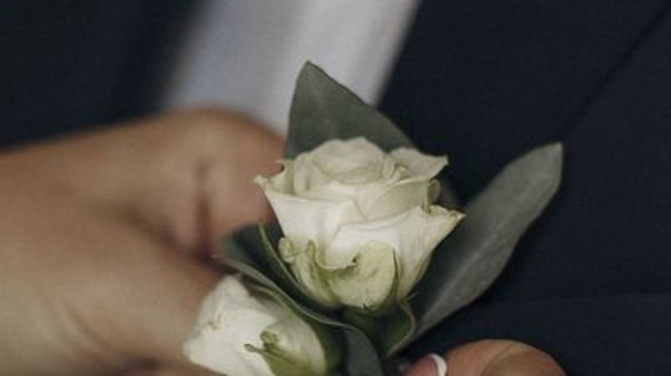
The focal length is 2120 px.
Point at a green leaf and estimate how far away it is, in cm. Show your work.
Position in the image: (488, 235)
Endpoints: (412, 338), (559, 145)
Size in pixels = √((559 - 412)² + (338 - 145)²) = 243 px
Real size ≈ 5.5 cm
Depth = focal length · real size / size in pixels = 2120 · 5.5 / 243 = 48.0 cm
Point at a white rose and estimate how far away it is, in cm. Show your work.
Position in the image: (359, 222)
Endpoints: (256, 180), (441, 240)
Size in pixels = √((441 - 256)² + (240 - 180)²) = 194 px
Real size ≈ 4.0 cm
Depth = focal length · real size / size in pixels = 2120 · 4.0 / 194 = 43.7 cm
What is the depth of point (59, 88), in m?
0.776
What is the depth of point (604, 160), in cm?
51.8
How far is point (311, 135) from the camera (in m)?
0.478
